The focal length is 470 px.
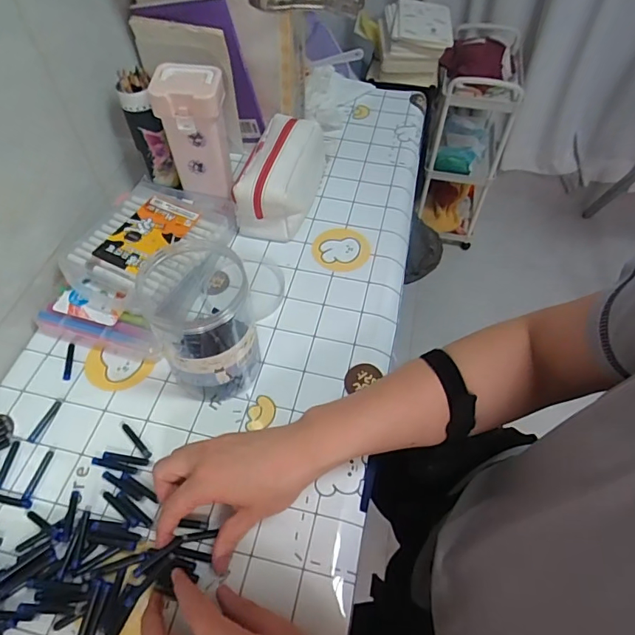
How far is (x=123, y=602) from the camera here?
0.39 metres

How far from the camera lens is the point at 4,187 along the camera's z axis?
495 mm

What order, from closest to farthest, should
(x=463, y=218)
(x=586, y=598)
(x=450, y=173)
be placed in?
(x=586, y=598) → (x=450, y=173) → (x=463, y=218)

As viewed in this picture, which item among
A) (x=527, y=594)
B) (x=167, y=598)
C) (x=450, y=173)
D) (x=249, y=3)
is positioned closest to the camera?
(x=527, y=594)

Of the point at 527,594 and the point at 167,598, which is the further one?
the point at 167,598

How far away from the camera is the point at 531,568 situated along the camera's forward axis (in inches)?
12.95

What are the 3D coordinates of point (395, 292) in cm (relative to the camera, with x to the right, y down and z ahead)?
(10.4, -3.3, 61.9)

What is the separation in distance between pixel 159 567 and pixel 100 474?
11.2 centimetres

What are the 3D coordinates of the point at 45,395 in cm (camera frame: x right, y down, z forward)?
(-29.9, 8.6, 51.3)

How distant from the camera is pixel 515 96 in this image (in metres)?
1.31

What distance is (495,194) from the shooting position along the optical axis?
71.35 inches

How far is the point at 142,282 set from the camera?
0.54 metres

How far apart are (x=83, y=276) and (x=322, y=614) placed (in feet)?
1.47

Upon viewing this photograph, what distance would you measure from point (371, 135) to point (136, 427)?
616 mm

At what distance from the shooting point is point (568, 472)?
33.8cm

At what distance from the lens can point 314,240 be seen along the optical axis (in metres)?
0.66

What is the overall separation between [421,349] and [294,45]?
125.0 cm

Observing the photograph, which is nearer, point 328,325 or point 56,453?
point 56,453

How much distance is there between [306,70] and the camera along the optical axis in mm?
724

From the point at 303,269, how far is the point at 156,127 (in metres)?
0.27

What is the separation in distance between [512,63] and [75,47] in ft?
4.26

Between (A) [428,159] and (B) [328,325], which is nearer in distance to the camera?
(B) [328,325]

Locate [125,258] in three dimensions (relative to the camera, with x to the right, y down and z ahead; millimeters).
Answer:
(-231, -72, 562)
